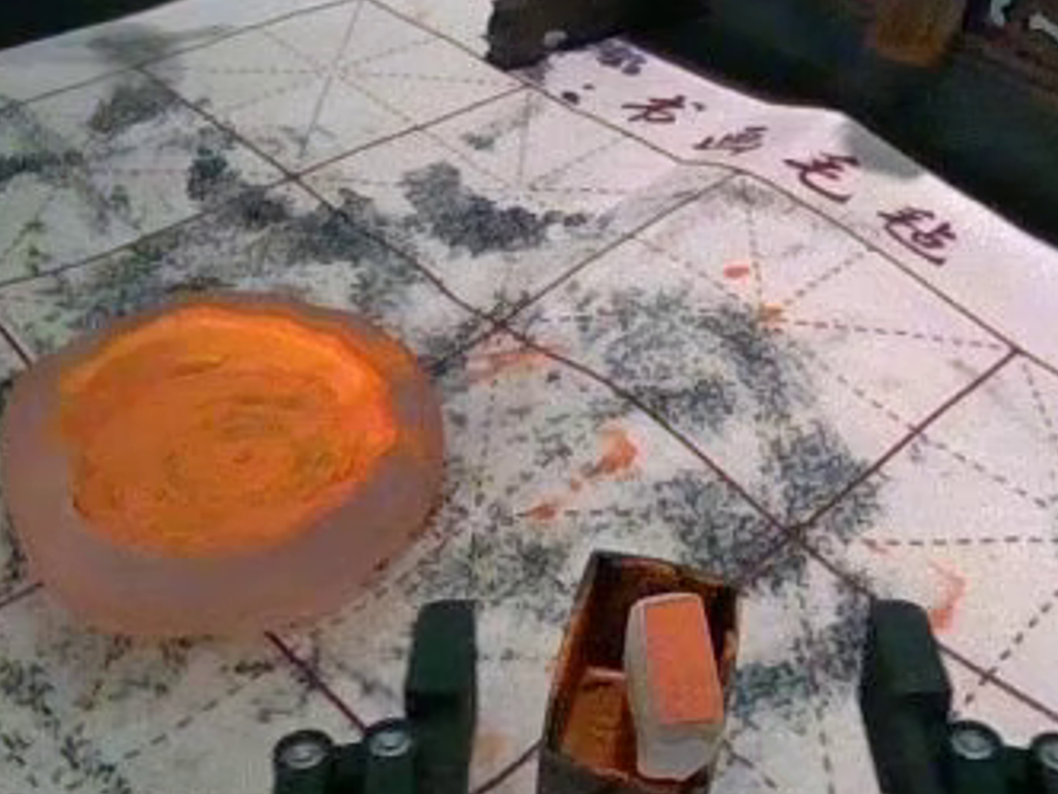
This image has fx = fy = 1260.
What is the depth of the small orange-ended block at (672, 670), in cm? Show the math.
True size ≈ 2.5 cm
Opposite edges: (665, 594), (683, 775)
Size in the image = √((683 − 665)² + (775 − 594)²) = 182 px
Distance from the camera = focal length × true size / size in the image = 1260 × 2.5 / 182 = 17.3 cm
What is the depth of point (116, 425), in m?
0.278
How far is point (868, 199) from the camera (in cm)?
38.1
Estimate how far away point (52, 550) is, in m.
0.251
